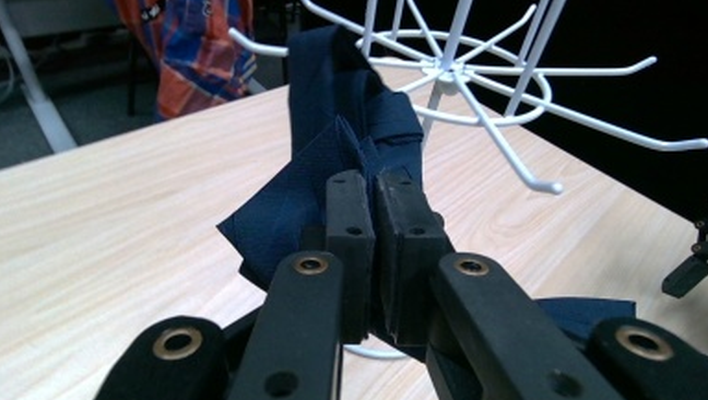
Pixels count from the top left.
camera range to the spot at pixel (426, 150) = 51.3 centimeters
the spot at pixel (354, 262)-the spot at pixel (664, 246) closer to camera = the spot at pixel (354, 262)
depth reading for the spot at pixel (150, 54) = 100.7 centimeters
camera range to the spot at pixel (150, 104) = 160.8 centimeters
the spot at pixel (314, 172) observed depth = 12.5 centimeters
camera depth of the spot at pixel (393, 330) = 8.7 centimeters
